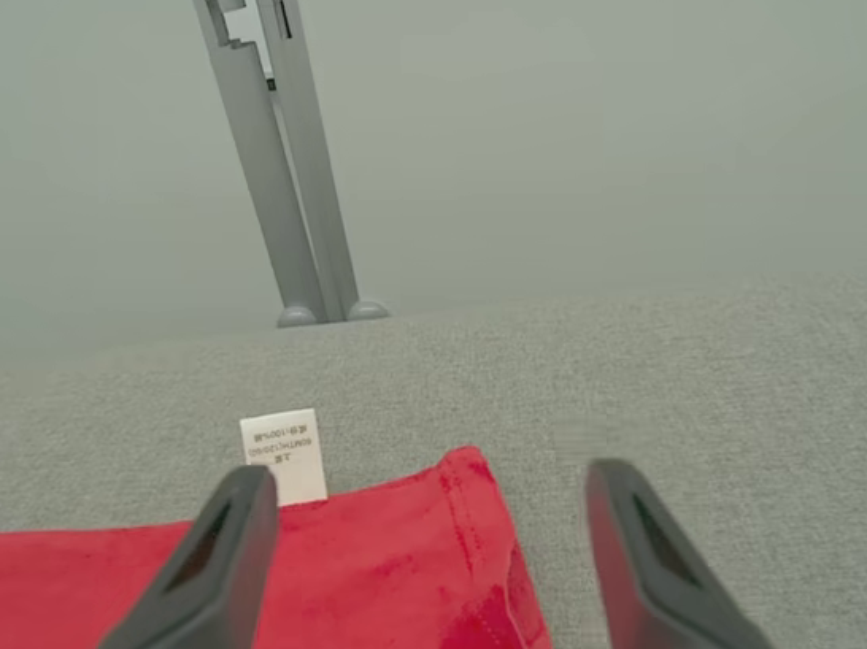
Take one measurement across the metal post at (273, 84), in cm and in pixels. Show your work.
Real span ≈ 7.9 cm
Edge pixels: (221, 98), (312, 75)
Span in the image = √((312 − 221)² + (98 − 75)²) = 94 px
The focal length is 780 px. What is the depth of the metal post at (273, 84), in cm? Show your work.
Depth = focal length × real span ÷ span in the image = 780 × 7.9 ÷ 94 = 65.6 cm
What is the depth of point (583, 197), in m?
0.651
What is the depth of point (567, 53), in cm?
58.9
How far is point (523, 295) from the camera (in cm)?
71.0
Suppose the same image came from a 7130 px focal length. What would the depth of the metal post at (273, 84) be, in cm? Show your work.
Depth = focal length × real span ÷ span in the image = 7130 × 7.9 ÷ 94 = 599.2 cm
